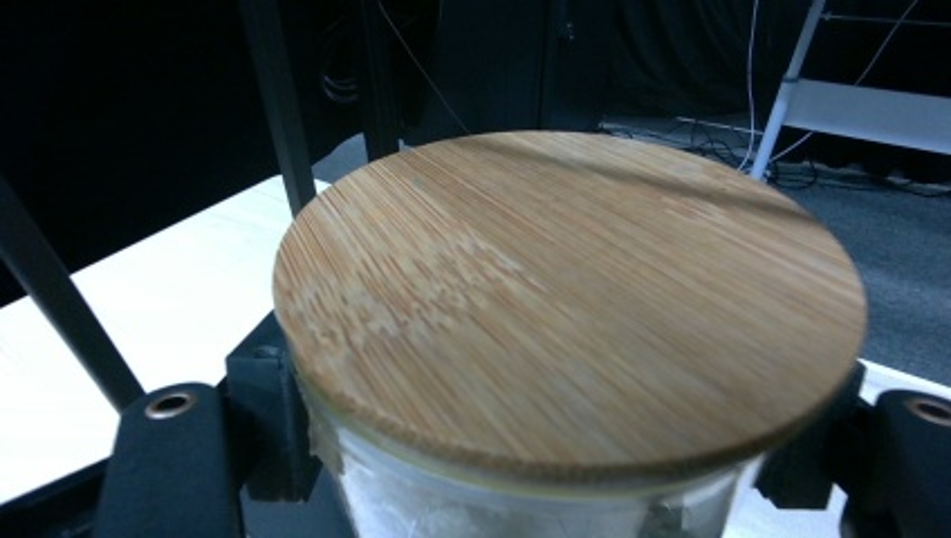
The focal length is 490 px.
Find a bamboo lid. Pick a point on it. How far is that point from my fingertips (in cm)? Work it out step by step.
Where the fingertips would meet: at (513, 297), depth: about 11.2 cm
Bamboo lid: at (566, 297), depth: about 7.2 cm
Ahead = object depth - fingertip depth = 7.2 - 11.2 = -4.0 cm
Right of the fingertips: about 0.5 cm
Down from the fingertips: about -0.2 cm
Straight-line distance = sqrt(ahead^2 + right^2 + down^2) = sqrt((-4.0)^2 + 0.5^2 + (-0.2)^2) = 4.0 cm
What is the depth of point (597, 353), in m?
0.06
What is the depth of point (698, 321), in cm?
6.8
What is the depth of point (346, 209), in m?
0.09
